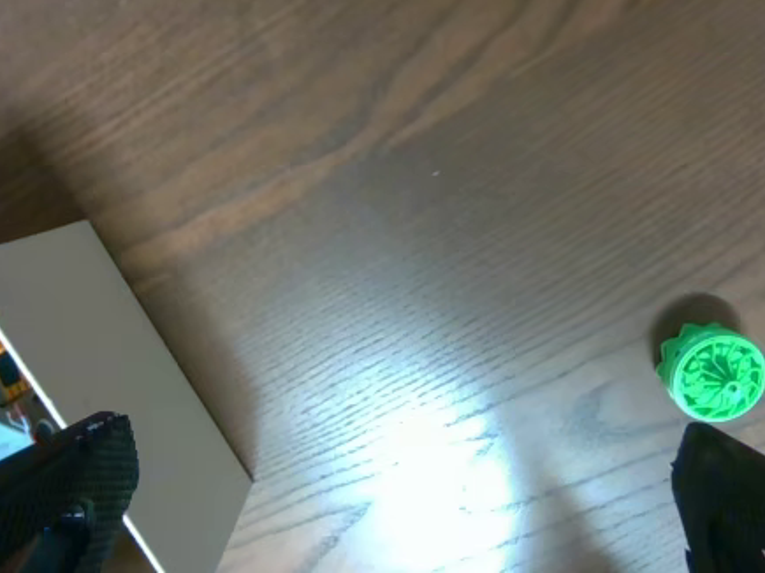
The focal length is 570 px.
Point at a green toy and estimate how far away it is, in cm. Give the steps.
Position in the image: (713, 362)
Edges: (682, 330), (745, 412)
Apparent size = sqrt((745 - 682)^2 + (412 - 330)^2) = 103 px
Actual size: about 5.5 cm
Depth = focal length * actual size / apparent size = 570 * 5.5 / 103 = 30.4 cm
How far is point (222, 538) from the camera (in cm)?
29.5
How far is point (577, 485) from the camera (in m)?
0.35
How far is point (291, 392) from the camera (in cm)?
34.0
